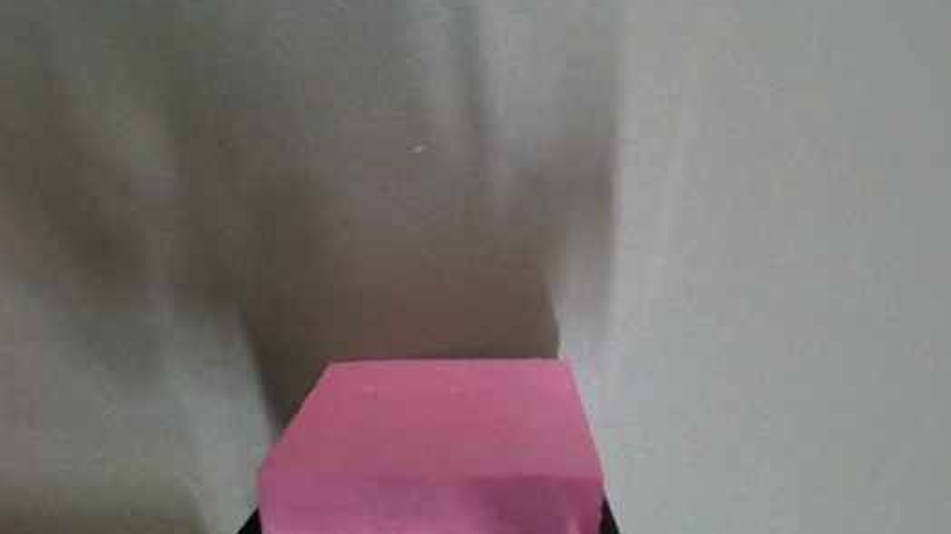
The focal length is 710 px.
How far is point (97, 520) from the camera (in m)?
0.18
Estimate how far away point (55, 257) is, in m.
0.16
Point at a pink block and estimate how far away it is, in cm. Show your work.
Location: (432, 489)
Edges: (264, 524), (598, 524)
Apparent size = 598 - 264 = 334 px
Physical size ~ 5.5 cm
Depth = focal length * physical size / apparent size = 710 * 5.5 / 334 = 11.7 cm
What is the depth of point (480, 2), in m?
0.15
